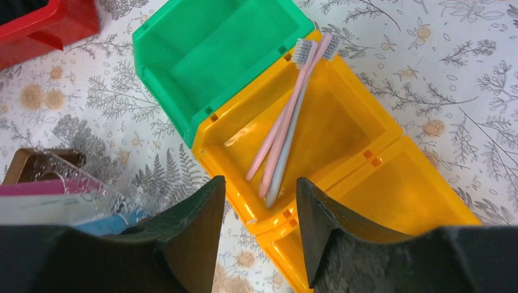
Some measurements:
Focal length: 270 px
Measured along the approach axis, the fingertips are short of the red bin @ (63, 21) by 9.4in.
